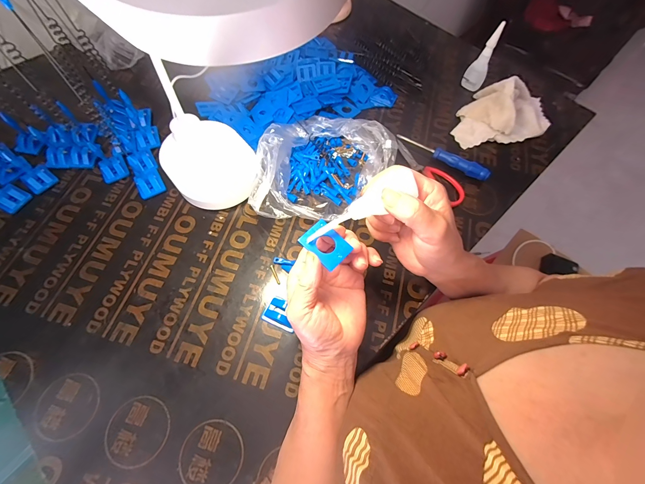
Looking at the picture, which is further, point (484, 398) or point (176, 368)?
point (176, 368)

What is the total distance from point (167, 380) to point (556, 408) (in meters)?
0.349

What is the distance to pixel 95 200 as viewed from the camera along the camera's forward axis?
41.4 cm

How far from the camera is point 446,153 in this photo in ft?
1.480

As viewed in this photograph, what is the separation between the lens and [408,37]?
57.8cm

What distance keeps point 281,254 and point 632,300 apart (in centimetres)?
33.5

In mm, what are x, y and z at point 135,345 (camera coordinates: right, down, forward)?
(-216, 119, 333)

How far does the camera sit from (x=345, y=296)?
29.6 centimetres

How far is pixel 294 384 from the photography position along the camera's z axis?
32.0 centimetres

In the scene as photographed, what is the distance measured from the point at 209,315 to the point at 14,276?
25.7cm

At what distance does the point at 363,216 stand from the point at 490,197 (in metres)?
0.285

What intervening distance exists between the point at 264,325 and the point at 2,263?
352mm

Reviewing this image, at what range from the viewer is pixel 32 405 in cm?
30.4

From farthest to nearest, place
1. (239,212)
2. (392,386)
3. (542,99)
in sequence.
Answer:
(542,99)
(239,212)
(392,386)

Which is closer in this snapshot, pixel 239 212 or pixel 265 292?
pixel 265 292

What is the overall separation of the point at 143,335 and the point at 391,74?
1.889 feet

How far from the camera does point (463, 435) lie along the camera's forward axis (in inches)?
7.12

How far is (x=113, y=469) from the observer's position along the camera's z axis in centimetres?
28.4

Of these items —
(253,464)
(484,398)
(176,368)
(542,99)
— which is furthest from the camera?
(542,99)

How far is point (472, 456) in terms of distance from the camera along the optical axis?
16.8 centimetres

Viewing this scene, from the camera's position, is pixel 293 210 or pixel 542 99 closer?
pixel 293 210

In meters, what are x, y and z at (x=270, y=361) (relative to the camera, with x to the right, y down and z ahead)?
(-0.059, 0.138, 0.331)

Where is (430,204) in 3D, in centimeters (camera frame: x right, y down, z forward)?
(10.1, -3.5, 26.6)
